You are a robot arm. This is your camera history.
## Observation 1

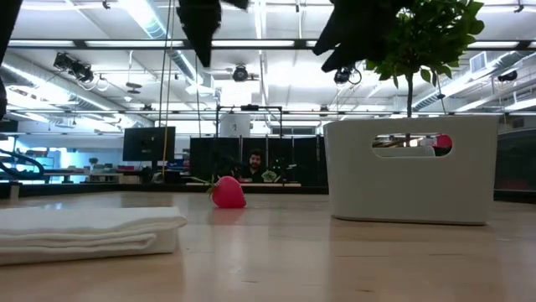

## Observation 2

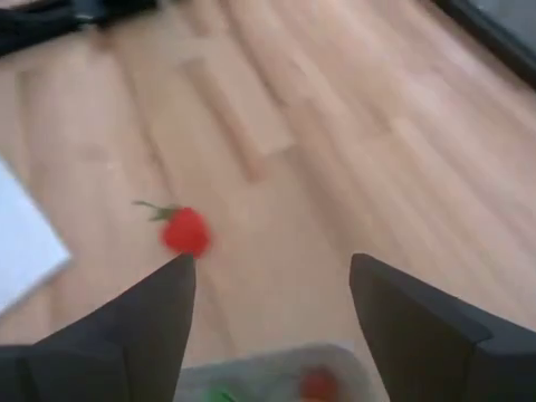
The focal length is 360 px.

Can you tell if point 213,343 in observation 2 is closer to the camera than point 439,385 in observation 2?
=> no
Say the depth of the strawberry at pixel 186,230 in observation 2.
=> 0.307 meters
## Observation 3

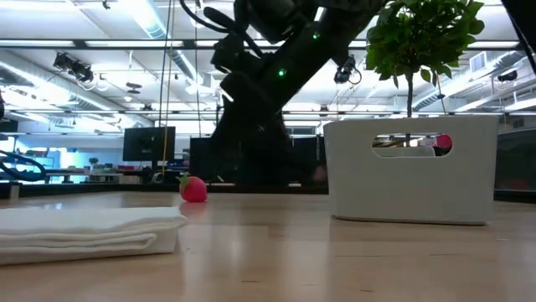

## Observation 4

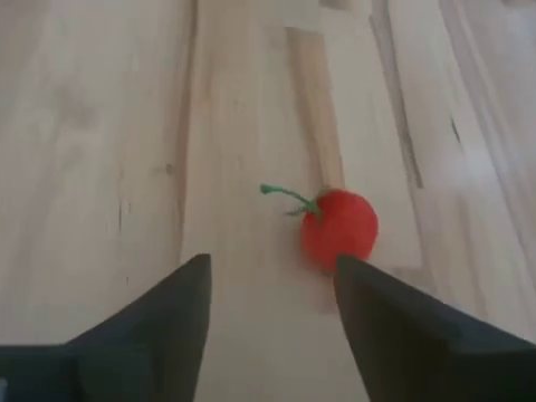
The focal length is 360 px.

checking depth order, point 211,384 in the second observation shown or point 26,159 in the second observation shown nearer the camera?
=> point 211,384 in the second observation shown
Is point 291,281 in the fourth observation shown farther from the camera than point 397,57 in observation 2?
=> no
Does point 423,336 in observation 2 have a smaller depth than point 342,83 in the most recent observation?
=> yes
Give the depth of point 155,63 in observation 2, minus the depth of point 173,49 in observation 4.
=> 0.215 meters
